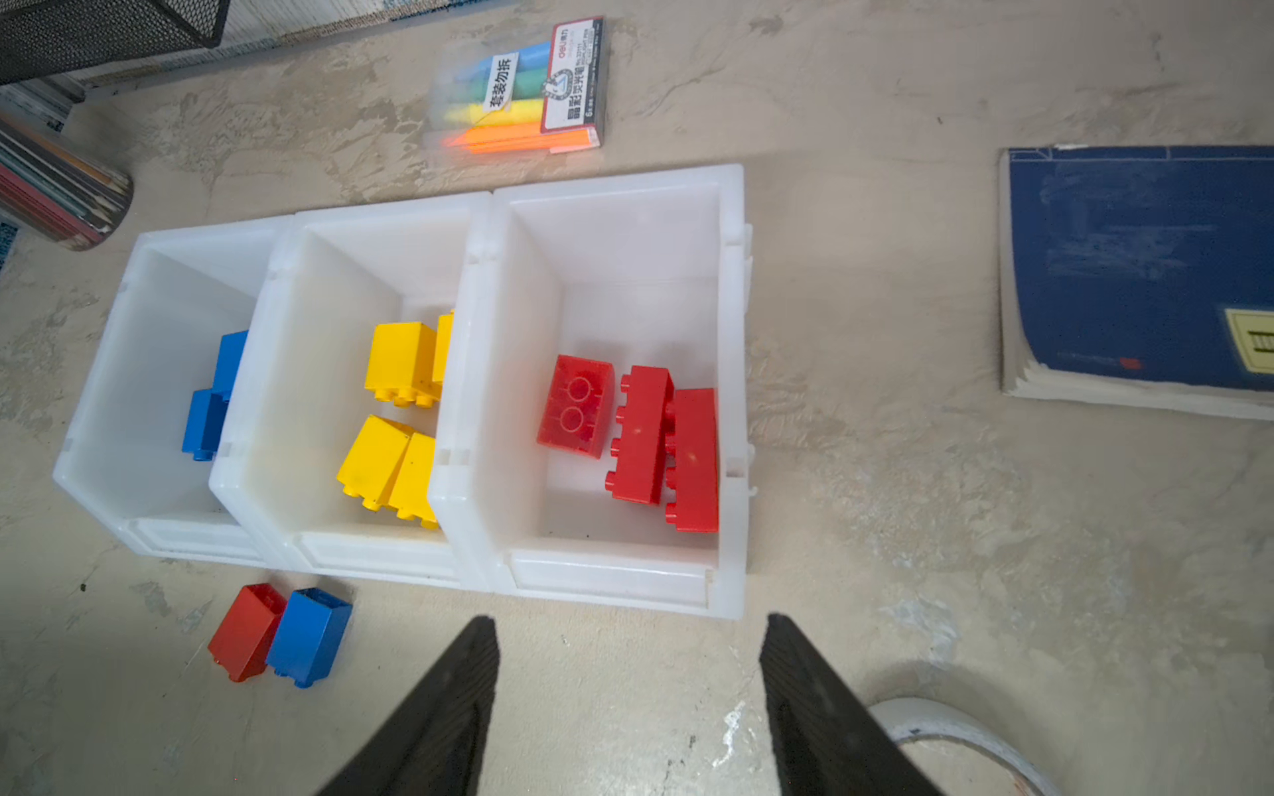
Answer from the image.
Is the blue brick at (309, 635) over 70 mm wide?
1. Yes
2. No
2
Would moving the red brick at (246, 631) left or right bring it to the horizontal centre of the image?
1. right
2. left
1
